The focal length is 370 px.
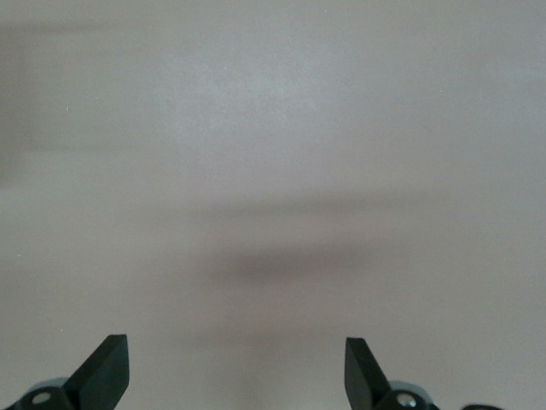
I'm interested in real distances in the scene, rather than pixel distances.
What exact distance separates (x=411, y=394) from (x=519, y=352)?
0.651 m

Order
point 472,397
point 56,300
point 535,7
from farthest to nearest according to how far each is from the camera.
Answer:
point 472,397
point 56,300
point 535,7

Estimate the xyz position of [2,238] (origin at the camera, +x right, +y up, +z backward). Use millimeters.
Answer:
(-425, -53, -564)

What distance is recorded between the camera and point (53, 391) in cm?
11.0

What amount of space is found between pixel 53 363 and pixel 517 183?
796mm

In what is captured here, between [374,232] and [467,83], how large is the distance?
0.252 meters

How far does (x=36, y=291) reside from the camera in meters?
0.580

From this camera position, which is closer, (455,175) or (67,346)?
(455,175)

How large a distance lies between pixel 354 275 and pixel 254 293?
161mm

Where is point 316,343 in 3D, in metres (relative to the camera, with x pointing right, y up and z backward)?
(0.071, -0.227, -0.601)

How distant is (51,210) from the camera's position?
558mm

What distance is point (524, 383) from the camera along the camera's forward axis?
0.619 metres

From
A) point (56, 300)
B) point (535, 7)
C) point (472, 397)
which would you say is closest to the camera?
point (535, 7)

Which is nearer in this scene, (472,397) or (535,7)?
(535,7)

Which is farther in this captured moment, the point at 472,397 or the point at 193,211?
the point at 472,397

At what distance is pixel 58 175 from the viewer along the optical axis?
549mm

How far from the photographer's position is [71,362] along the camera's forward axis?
602 millimetres

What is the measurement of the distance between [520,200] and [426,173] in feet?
0.503

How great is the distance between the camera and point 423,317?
597 millimetres

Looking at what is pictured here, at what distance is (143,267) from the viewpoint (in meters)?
0.575

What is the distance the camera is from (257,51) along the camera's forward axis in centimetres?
52.4

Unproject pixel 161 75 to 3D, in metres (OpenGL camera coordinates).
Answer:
(-0.160, 0.186, -0.528)

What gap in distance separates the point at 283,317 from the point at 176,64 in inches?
16.46
